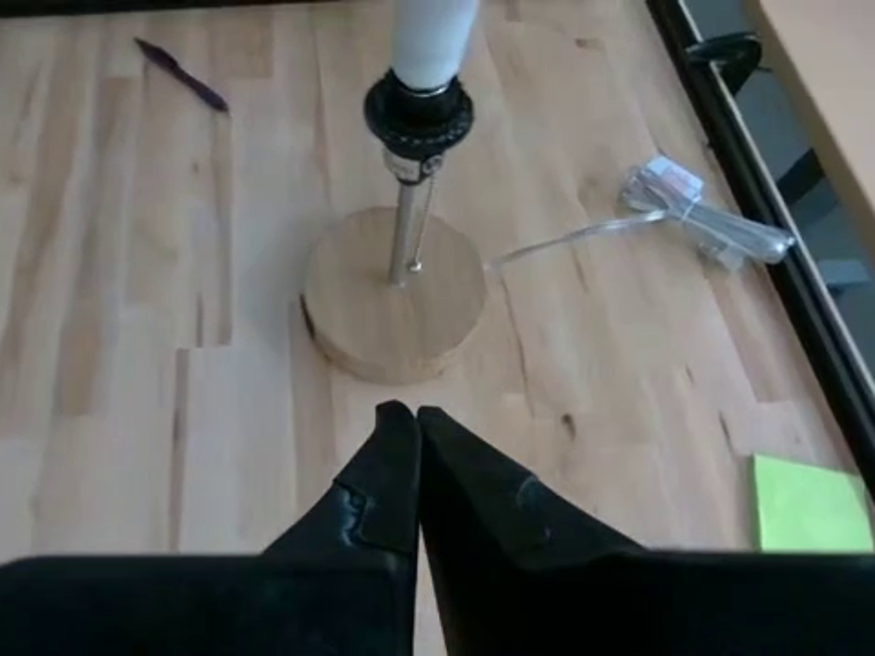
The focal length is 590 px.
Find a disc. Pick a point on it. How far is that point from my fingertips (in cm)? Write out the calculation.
Where the fingertips would meet: at (421, 430), depth: about 10.9 cm
Disc: at (391, 328), depth: about 43.1 cm
Forward = object depth - fingertip depth = 43.1 - 10.9 = 32.2 cm
Right of the fingertips: about 0.9 cm
Down from the fingertips: about -1.9 cm
Straight-line distance = sqrt(forward^2 + right^2 + down^2) = sqrt(32.2^2 + 0.9^2 + (-1.9)^2) = 32.3 cm
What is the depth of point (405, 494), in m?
0.07
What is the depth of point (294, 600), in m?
0.04
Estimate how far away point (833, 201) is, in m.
0.58
